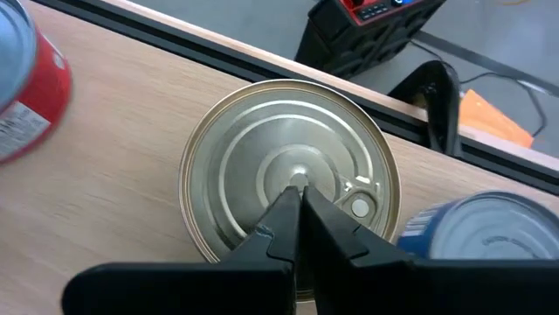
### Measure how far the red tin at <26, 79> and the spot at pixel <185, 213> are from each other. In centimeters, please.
8.1 cm

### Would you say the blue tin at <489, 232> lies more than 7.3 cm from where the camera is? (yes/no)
Yes

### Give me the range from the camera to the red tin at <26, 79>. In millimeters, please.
110 mm

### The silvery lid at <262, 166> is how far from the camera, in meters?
0.116 m

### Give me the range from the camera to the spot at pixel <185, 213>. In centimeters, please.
10.7 cm

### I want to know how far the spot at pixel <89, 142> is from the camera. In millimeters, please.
134 mm

